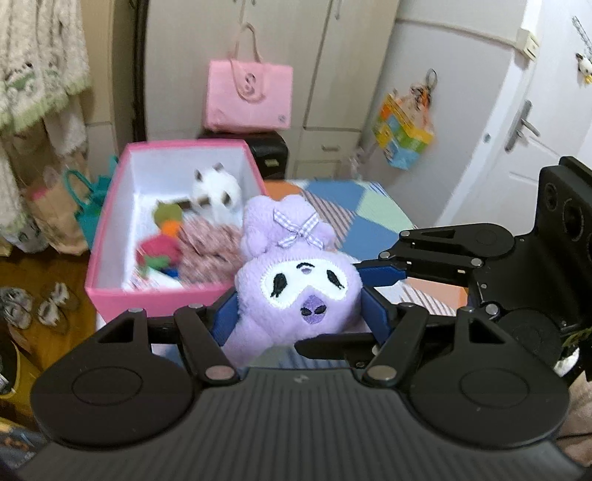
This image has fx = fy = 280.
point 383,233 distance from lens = 0.505 meters
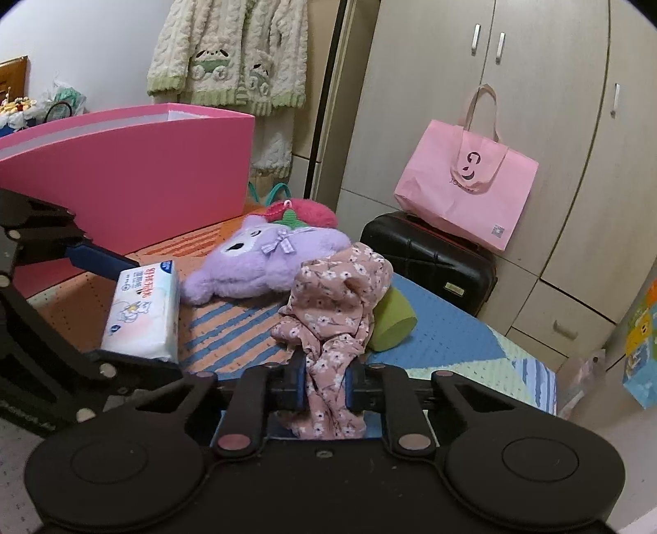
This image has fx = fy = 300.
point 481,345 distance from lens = 0.214 meters
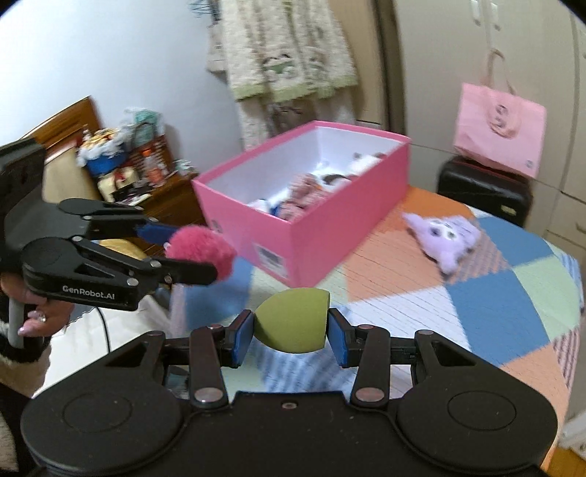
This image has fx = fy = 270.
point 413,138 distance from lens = 0.953 meters
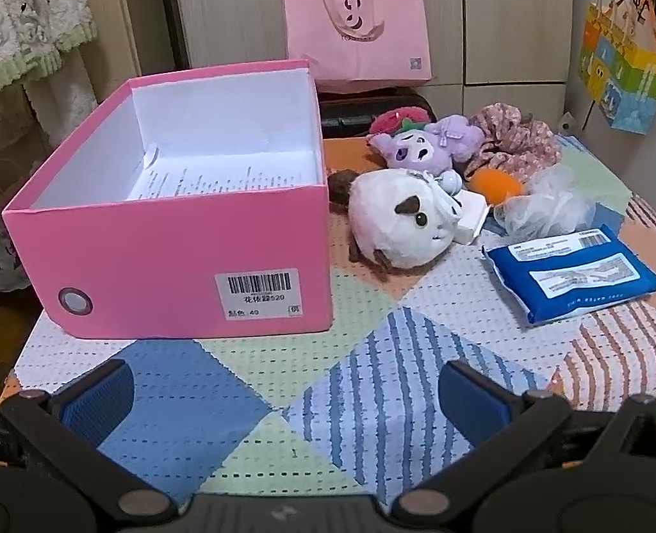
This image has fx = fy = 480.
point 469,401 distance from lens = 0.118 meters
